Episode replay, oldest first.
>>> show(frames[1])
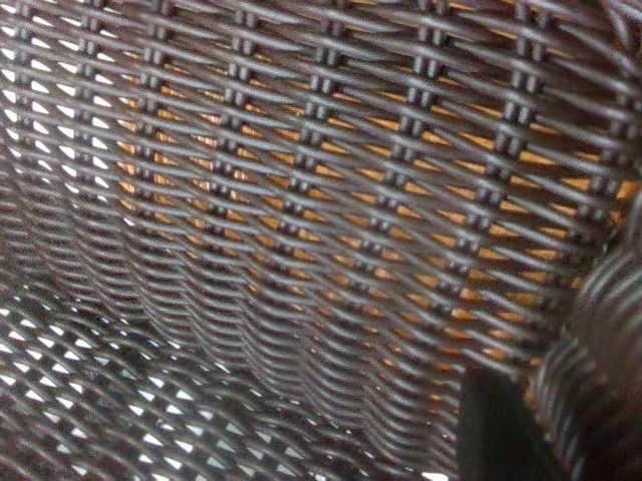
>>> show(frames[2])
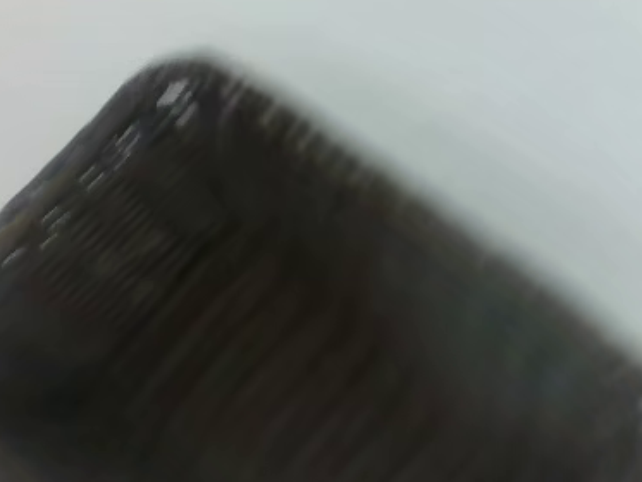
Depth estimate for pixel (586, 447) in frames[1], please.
13.2 centimetres
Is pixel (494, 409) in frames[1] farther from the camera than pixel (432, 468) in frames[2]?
No
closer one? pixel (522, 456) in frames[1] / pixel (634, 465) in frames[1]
Pixel (522, 456) in frames[1]
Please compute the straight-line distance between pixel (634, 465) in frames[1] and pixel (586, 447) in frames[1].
1.7 centimetres
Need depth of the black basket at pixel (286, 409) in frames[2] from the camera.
54.3 centimetres
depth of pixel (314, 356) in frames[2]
55.0 centimetres
